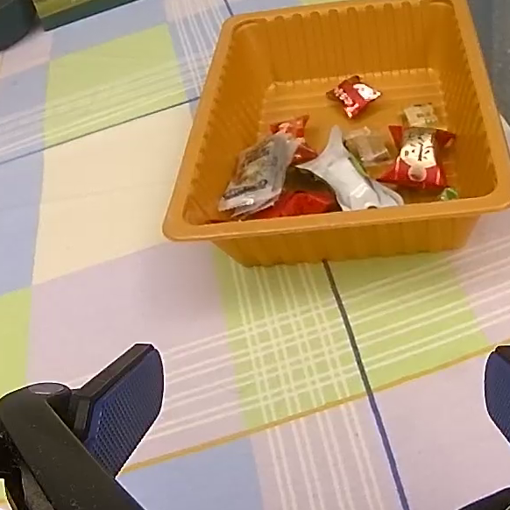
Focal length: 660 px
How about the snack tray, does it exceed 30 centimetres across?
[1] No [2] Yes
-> [1] No
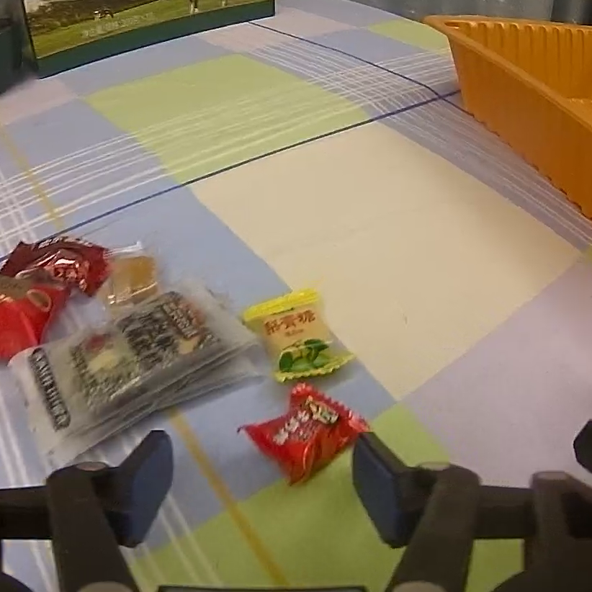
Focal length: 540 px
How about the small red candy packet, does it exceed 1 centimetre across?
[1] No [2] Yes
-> [2] Yes
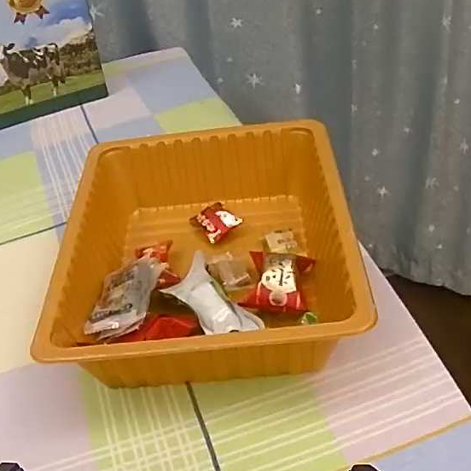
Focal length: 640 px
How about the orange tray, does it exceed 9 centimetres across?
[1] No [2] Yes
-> [2] Yes
